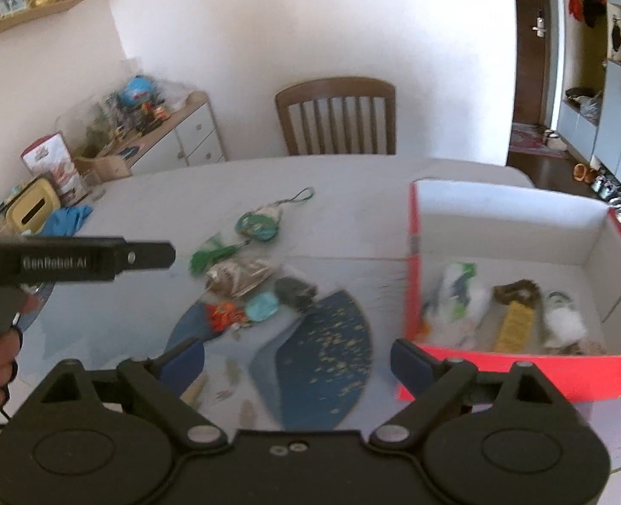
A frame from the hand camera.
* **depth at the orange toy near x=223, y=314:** 37.3 centimeters
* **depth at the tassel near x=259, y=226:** 45.2 centimeters
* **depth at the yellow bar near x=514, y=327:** 27.2 centimeters
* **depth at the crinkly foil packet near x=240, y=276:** 37.3 centimeters
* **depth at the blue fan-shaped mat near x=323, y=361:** 32.2 centimeters
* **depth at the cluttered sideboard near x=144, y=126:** 103.9 centimeters
